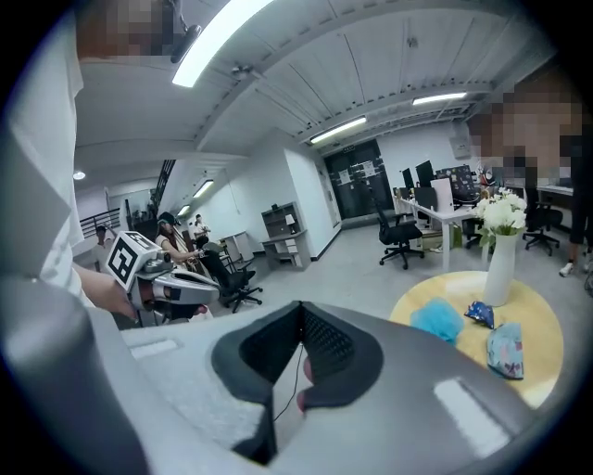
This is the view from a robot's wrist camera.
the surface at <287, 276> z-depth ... 254 cm.
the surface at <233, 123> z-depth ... 190 cm.
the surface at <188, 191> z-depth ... 368 cm.
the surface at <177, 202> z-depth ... 391 cm.
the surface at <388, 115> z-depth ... 248 cm.
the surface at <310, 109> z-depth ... 212 cm.
